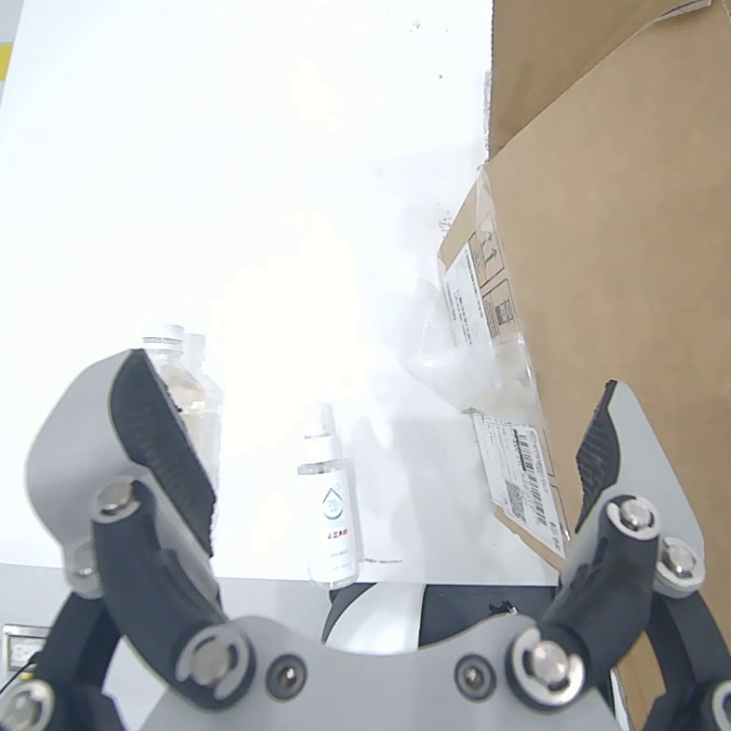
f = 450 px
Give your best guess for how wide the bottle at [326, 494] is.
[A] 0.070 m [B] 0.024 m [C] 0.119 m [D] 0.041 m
[D] 0.041 m
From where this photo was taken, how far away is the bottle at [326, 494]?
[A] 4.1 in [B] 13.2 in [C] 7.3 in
[B] 13.2 in
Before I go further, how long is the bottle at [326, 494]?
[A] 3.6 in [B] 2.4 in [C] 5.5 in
[C] 5.5 in
